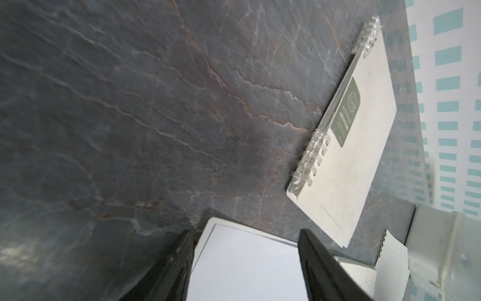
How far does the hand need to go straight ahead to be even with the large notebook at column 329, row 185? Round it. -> about 7 cm
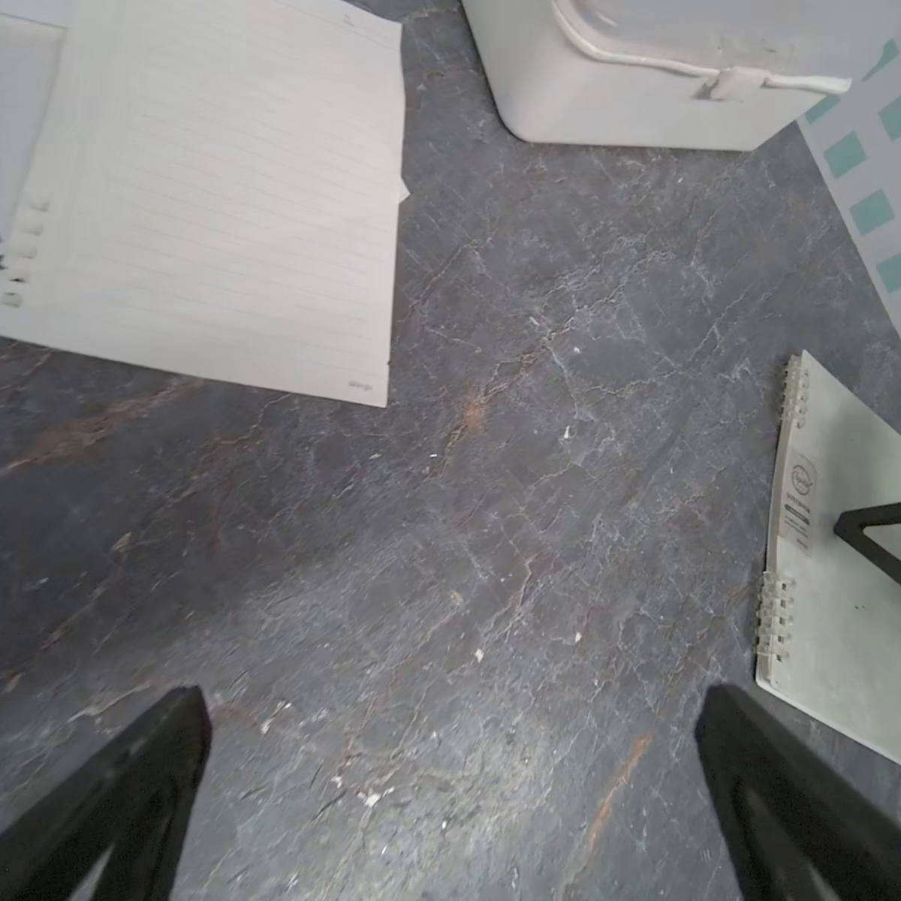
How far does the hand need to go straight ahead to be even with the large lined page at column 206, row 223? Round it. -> about 17 cm
